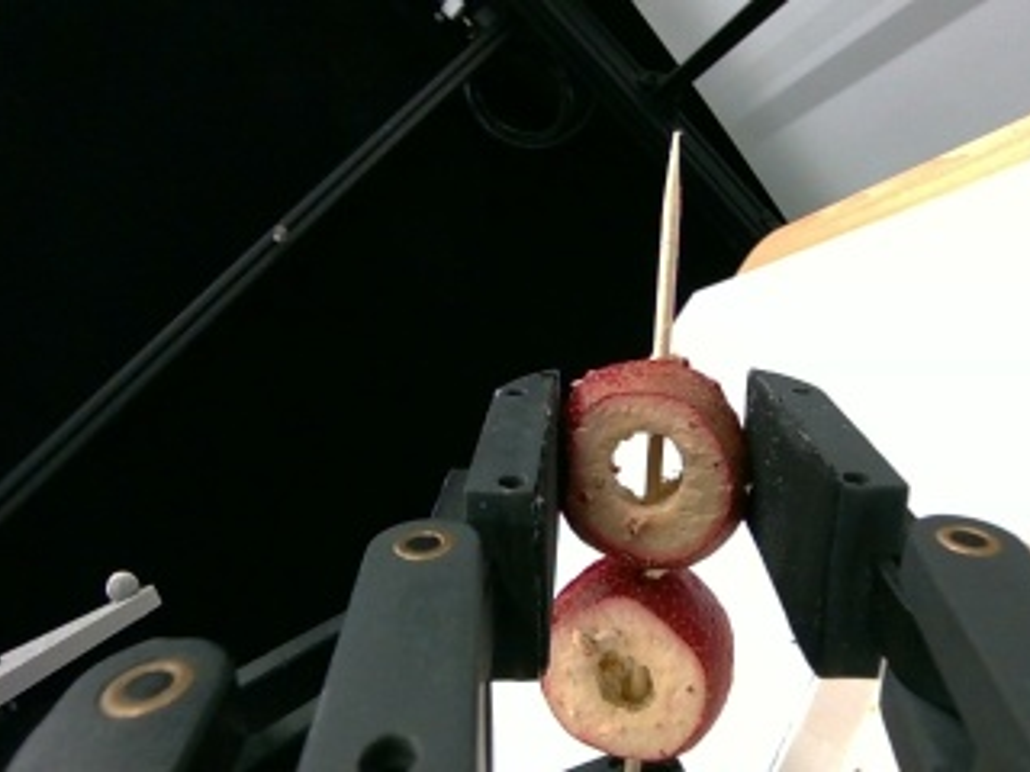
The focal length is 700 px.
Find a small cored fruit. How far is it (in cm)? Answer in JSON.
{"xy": [655, 397], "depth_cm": 9.5}
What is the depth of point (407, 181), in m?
1.262
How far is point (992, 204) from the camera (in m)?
0.359
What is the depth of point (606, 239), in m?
1.444
